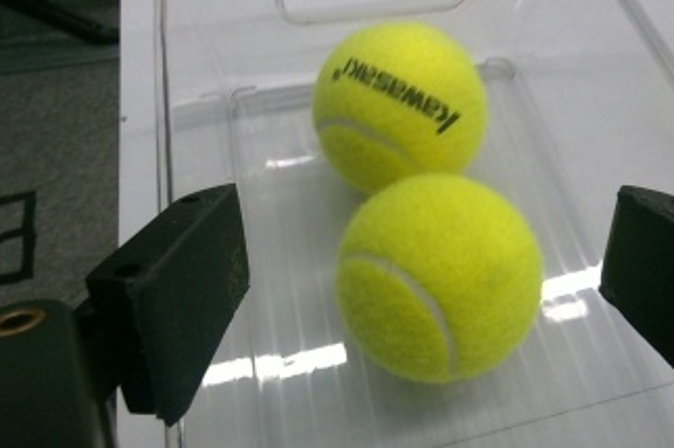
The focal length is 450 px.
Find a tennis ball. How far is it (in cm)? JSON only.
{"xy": [441, 261], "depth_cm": 13.1}
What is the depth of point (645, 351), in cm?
18.2
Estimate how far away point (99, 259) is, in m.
0.887
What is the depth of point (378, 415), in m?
0.164
